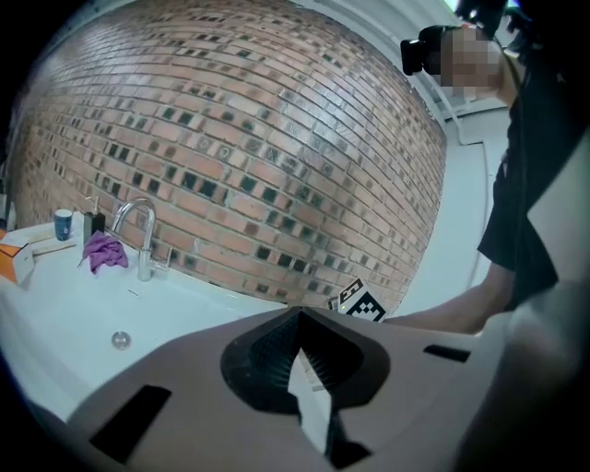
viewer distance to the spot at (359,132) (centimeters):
47.2
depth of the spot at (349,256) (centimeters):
57.3
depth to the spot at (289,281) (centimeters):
50.9
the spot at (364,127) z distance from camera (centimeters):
47.4
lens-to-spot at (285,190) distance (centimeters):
43.8
